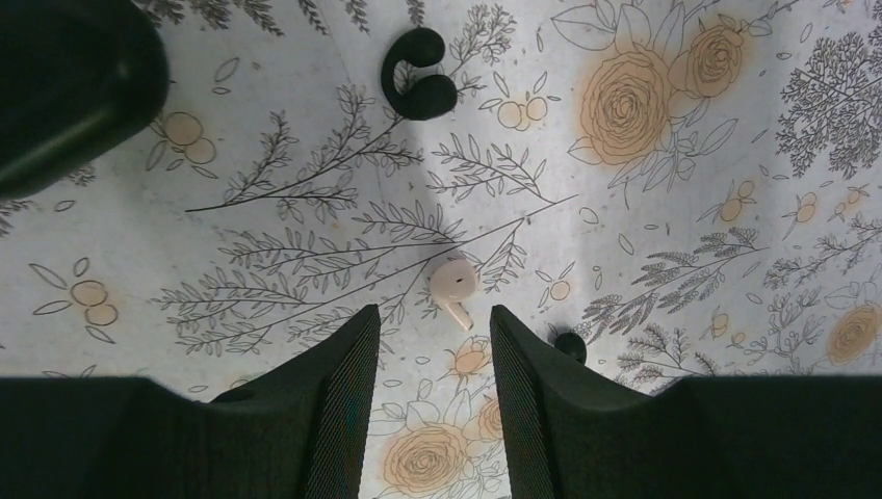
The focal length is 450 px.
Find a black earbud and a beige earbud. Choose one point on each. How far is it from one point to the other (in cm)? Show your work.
Black earbud: at (426, 101), depth ≈ 13.9 cm
Beige earbud: at (455, 278), depth ≈ 17.3 cm
Difference in the image plane ≈ 5.8 cm
Depth difference = 17.3 - 13.9 = 3.4 cm
Distance = √(difference in the image plane² + depth difference²) = √(5.8² + 3.4²) = 6.7 cm
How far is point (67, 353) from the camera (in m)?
0.14
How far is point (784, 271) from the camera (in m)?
0.23
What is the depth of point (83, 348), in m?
0.15
